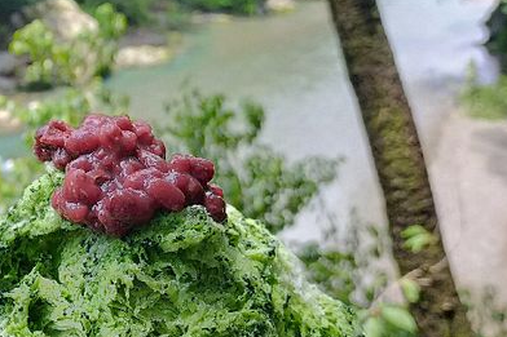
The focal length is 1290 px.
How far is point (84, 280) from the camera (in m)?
0.430
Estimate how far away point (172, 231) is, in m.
0.427
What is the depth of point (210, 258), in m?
0.426
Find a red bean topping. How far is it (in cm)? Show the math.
Pixel: (123, 174)
Edges: (34, 151), (224, 202)
Size in the image = √((224 − 34)² + (202 − 151)²) = 197 px
True size ≈ 6.8 cm
Depth = focal length × true size / size in the image = 1290 × 6.8 / 197 = 44.5 cm
